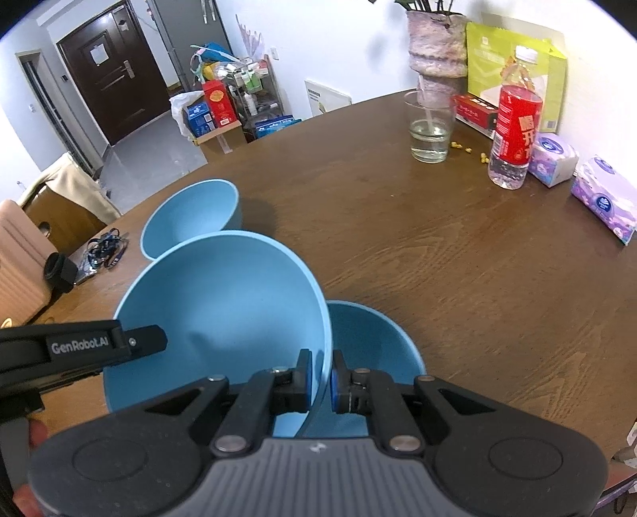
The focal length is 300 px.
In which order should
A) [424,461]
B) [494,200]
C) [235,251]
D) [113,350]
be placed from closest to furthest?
[424,461] → [113,350] → [235,251] → [494,200]

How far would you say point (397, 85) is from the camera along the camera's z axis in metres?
0.733

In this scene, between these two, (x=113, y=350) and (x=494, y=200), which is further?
(x=494, y=200)

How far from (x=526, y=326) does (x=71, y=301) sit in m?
0.730

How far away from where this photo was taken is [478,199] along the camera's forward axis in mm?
376

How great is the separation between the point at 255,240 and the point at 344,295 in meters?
0.183

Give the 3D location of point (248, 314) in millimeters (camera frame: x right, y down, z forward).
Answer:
(-48, 19, 194)

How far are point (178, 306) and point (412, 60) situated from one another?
0.641 m

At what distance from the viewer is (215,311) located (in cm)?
19.4

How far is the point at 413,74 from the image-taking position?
641 millimetres

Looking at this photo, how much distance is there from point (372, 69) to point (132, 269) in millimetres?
920

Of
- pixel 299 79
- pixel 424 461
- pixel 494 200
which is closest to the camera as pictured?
pixel 424 461

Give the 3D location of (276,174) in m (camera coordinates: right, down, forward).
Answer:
(-0.077, -0.196, 0.488)

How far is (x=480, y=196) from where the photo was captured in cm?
37.7

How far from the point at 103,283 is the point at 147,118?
4.548m

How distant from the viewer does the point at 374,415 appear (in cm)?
7.0

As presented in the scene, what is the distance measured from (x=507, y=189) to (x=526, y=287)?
18.3 centimetres

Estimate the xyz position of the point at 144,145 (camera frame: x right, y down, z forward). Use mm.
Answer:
(-2210, -1777, 2935)

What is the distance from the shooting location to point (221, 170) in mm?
538

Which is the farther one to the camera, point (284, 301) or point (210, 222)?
point (210, 222)

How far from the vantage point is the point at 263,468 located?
0.156ft

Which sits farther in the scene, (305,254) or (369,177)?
(369,177)

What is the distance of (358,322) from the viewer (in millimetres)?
234
